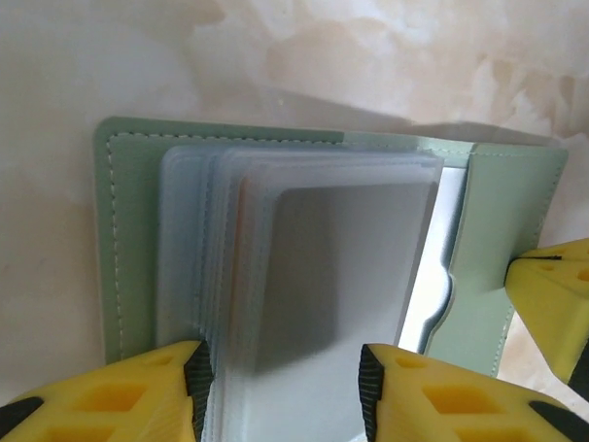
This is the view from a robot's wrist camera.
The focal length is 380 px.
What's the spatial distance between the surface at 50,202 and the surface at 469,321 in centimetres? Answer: 15.0 centimeters
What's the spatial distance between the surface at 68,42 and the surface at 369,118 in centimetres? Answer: 7.1 centimeters
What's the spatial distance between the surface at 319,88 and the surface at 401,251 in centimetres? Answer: 4.9 centimeters
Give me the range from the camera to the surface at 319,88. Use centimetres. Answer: 9.3 centimeters
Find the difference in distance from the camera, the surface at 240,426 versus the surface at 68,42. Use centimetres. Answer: 3.1 centimeters
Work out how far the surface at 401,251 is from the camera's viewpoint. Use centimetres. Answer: 10.8 centimeters
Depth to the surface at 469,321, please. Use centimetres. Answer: 15.4 centimeters
